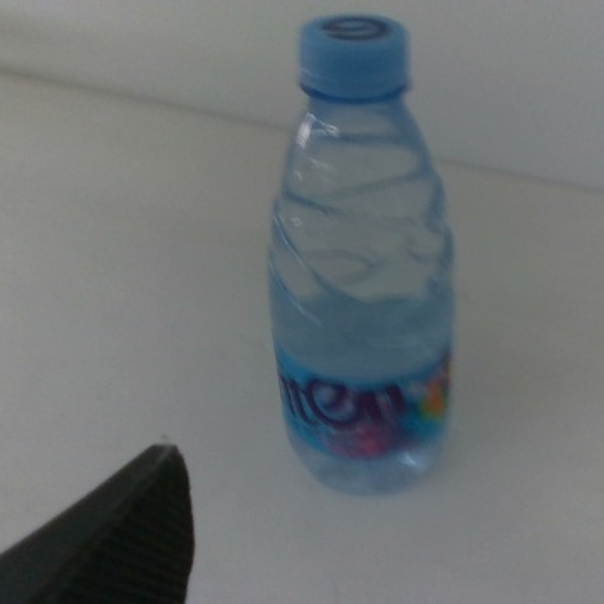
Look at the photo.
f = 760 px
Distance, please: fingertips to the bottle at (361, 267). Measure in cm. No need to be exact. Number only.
13
